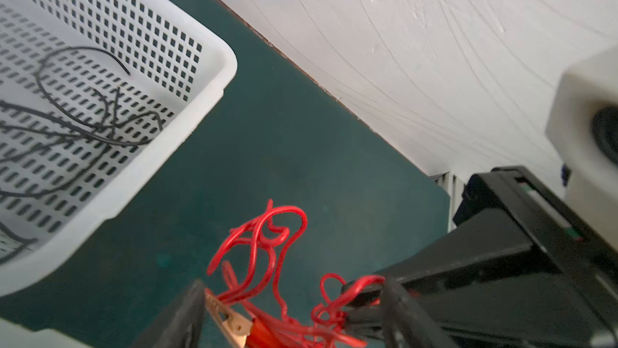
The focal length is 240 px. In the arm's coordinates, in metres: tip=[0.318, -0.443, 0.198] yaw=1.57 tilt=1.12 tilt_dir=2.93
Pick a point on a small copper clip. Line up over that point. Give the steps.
Small copper clip: at (234, 325)
Where the gripper would land: (210, 320)
Offset right in the image ≈ -0.015 m, after correcting for the viewing angle (in raw pixels, the point is right of the landing spot)
Offset up in the image ≈ -0.009 m
Image right, in the arm's axes = (cos(yaw), sin(yaw)) = (cos(1.57), sin(1.57)) = (0.001, 1.000)
Image up, in the arm's axes = (-sin(yaw), cos(yaw)) = (-1.000, 0.001)
Move = offset right * image right + offset up * image up = -0.015 * (0.001, 1.000) + (-0.009) * (-1.000, 0.001) = (0.009, -0.015) m
Goal = tip + move = (0.318, -0.443) + (0.009, -0.015) = (0.327, -0.458) m
Distance to move = sqrt(0.009^2 + (-0.015)^2) = 0.017 m
Lined up already (within 0.02 m)? 0.017 < 0.02, so yes
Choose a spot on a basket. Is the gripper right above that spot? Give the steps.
Basket: at (34, 0)
Where the gripper would land: (210, 320)
Offset right in the image ≈ -0.272 m
Offset up in the image ≈ 0.307 m
Image right, in the arm's axes = (cos(yaw), sin(yaw)) = (cos(1.57), sin(1.57)) = (0.001, 1.000)
Image up, in the arm's axes = (-sin(yaw), cos(yaw)) = (-1.000, 0.001)
Move = offset right * image right + offset up * image up = -0.272 * (0.001, 1.000) + 0.307 * (-1.000, 0.001) = (-0.307, -0.272) m
Goal = tip + move = (0.318, -0.443) + (-0.307, -0.272) = (0.011, -0.715) m
Distance to move = sqrt((-0.307)^2 + (-0.272)^2) = 0.410 m
Lined up (within 0.02 m)? 0.410 >= 0.02, so no
